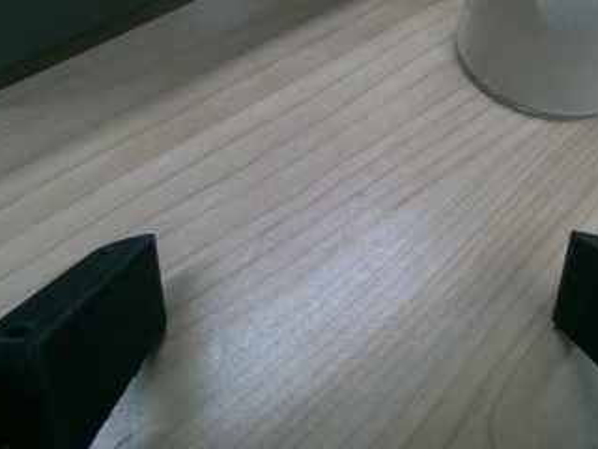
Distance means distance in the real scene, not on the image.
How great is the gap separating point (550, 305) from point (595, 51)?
0.07 meters

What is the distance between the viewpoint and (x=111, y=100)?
13.8 centimetres

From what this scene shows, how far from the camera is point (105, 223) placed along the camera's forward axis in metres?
0.12

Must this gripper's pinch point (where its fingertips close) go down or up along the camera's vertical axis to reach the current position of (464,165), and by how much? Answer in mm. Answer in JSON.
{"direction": "up", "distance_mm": 25}

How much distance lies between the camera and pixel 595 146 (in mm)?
122

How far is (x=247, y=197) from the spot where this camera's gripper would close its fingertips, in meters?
0.03

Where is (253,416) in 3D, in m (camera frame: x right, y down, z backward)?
(-0.010, 0.044, -0.093)

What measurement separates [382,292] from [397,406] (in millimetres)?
27

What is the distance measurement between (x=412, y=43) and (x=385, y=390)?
0.12 m

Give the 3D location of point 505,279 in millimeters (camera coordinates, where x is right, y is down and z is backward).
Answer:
(55, 15, -105)

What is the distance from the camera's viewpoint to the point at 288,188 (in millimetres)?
119

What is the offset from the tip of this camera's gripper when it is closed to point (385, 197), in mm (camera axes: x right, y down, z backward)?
(11, -15, -4)

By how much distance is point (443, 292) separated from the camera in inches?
4.08

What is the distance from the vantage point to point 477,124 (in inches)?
4.98

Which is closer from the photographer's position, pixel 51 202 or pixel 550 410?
pixel 550 410

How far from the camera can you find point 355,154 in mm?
123

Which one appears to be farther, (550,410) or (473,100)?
(473,100)

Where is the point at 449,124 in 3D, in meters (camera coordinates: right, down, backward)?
(0.048, -0.032, -0.127)

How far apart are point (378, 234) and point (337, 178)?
0.02m

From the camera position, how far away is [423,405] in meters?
0.09

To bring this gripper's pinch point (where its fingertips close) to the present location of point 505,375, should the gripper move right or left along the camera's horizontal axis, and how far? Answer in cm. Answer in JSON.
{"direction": "right", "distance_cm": 3.5}

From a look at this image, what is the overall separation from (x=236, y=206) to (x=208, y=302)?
0.092 feet

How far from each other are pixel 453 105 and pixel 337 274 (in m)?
0.07

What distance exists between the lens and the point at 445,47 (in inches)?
5.56
